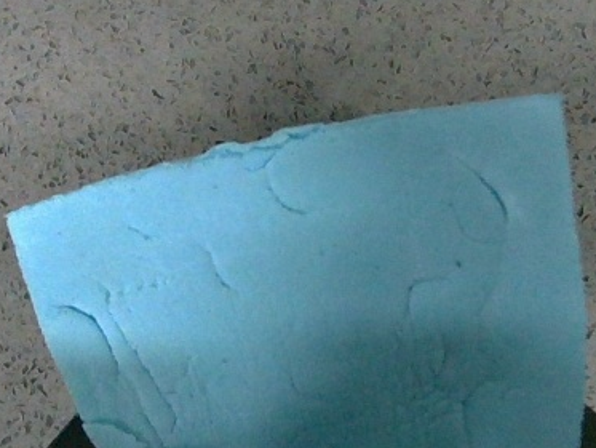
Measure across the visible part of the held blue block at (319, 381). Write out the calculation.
Real size ≈ 5.8 cm
Edges: (77, 411), (583, 350)
Size in pixels = √((583 − 77)² + (411 − 350)²) = 510 px
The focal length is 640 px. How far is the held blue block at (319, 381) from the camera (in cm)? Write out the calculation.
Distance = focal length × real size ÷ size in pixels = 640 × 5.8 ÷ 510 = 7.3 cm
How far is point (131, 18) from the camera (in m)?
0.20
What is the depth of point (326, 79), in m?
0.20
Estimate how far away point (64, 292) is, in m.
0.07
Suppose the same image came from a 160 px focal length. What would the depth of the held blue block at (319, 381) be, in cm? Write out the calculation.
Distance = focal length × real size ÷ size in pixels = 160 × 5.8 ÷ 510 = 1.8 cm
